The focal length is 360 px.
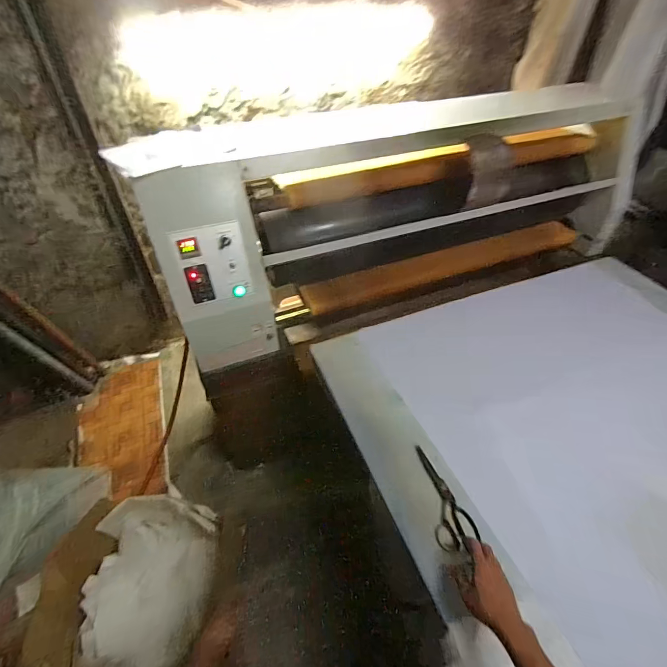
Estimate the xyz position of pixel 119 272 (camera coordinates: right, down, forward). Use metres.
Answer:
(-1.073, -0.307, 1.793)

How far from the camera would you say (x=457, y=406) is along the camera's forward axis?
0.895 m

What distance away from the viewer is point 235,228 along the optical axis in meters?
0.938

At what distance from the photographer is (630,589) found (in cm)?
59.9

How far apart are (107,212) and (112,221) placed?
4.1cm

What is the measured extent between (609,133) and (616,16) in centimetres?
75.5

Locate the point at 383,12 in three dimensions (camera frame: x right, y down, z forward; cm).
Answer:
(20.8, -132.3, 147.4)

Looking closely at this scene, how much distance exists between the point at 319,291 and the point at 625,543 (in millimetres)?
1023

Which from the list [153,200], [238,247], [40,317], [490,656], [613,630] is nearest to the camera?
[490,656]

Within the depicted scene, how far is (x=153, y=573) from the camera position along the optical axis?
1130 mm

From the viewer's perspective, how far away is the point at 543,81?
185.6 centimetres

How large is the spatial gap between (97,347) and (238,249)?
1378mm

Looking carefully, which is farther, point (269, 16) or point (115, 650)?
point (269, 16)

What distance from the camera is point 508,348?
79.9cm

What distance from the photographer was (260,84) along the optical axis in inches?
57.54

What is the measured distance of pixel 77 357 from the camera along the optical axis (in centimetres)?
183.1

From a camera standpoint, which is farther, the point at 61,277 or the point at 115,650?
the point at 61,277

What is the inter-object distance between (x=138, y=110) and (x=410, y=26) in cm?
117.4

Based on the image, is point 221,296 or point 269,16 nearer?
point 221,296

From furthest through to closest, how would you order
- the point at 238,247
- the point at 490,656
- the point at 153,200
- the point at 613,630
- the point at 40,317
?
the point at 40,317
the point at 238,247
the point at 153,200
the point at 613,630
the point at 490,656

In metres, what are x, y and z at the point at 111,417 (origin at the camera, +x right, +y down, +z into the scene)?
(-1.121, 0.422, 1.803)

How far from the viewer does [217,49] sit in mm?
1347

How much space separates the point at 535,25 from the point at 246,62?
137.3 cm
